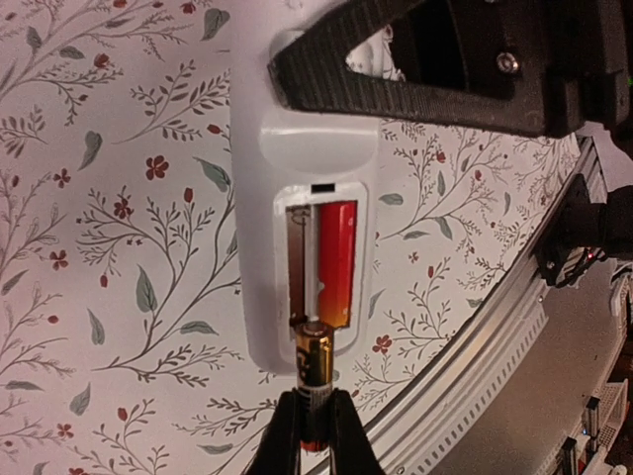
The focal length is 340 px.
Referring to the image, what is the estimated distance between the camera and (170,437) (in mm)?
209

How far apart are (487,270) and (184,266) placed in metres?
0.30

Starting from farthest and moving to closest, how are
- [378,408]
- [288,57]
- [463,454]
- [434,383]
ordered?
[463,454]
[434,383]
[378,408]
[288,57]

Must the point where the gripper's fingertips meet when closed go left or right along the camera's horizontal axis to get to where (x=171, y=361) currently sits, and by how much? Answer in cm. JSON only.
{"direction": "left", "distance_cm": 10.0}

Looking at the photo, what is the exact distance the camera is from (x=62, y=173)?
0.18m

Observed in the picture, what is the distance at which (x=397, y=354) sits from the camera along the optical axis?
28.4 centimetres

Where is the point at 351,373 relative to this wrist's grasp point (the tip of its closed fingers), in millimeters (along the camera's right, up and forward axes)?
(31, -66, 174)

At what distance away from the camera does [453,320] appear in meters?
0.31

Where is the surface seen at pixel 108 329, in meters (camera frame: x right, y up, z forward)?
(-0.140, -0.066, 0.195)

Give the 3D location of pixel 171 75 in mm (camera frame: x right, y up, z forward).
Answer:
(-101, 111, 208)

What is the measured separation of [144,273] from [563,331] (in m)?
0.56

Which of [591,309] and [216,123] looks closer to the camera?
[216,123]

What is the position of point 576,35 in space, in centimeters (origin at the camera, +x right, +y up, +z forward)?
(7.7, 5.8, 6.7)

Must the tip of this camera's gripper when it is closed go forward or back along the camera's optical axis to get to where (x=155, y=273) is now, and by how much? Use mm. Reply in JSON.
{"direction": "forward", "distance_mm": 116}

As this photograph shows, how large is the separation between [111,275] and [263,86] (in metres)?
0.18

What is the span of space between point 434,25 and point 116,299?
0.23 m

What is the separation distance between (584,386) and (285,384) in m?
0.64

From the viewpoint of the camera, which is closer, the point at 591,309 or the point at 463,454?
the point at 463,454

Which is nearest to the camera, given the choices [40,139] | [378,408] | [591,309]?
[40,139]

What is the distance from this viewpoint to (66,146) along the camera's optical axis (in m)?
0.18

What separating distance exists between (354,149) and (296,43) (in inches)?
1.29

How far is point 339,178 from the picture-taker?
0.09m

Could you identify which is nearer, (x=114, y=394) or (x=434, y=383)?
(x=114, y=394)

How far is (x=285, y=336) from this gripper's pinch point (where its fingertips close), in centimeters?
2.5

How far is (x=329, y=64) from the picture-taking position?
7.1 cm

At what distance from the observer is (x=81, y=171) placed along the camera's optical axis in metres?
0.19

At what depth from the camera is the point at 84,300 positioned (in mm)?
189
